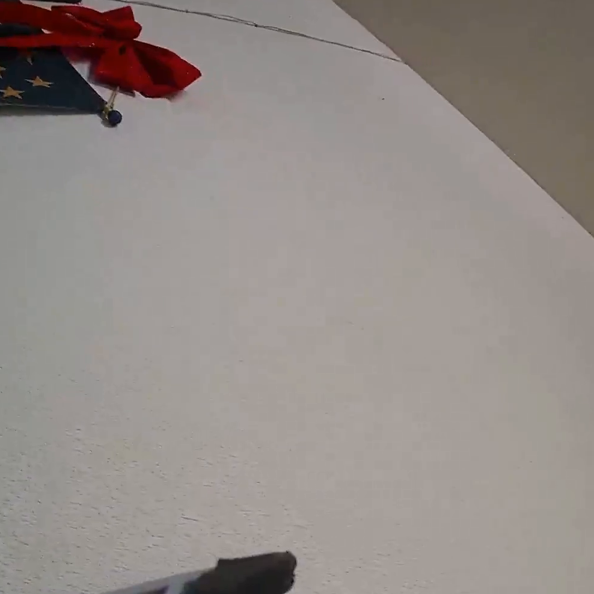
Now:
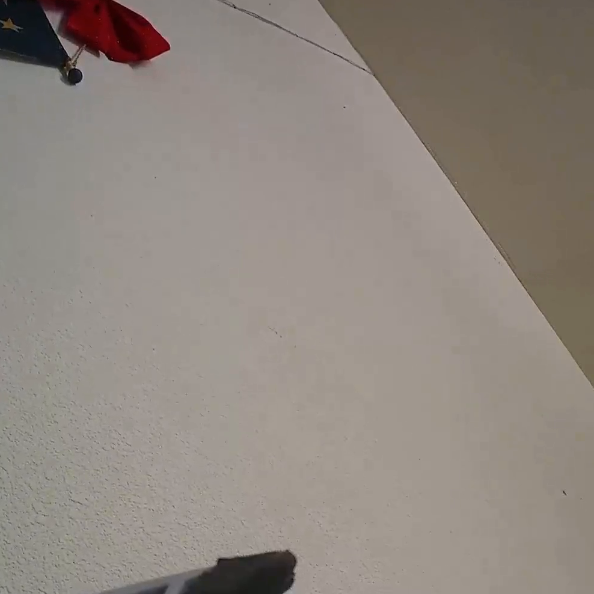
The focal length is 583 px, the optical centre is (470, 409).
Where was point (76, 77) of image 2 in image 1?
[116, 118]
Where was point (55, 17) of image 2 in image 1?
[82, 66]
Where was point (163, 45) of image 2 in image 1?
[194, 73]
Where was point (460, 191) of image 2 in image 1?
[515, 157]
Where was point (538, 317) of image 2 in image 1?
out of view
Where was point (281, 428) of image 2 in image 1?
[378, 418]
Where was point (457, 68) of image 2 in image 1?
[487, 34]
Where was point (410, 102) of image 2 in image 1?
[447, 80]
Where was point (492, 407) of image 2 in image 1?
[588, 366]
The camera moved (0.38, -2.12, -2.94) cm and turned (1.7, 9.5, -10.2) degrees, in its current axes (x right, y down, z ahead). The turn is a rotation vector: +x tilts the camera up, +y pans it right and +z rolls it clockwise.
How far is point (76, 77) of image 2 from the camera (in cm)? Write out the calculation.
In image 1: (116, 118)
Lens distortion: too large to triangulate
Estimated depth ~ 67.4 cm
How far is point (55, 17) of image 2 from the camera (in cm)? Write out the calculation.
In image 1: (82, 66)
Lens distortion: too large to triangulate
Estimated depth ~ 70.2 cm
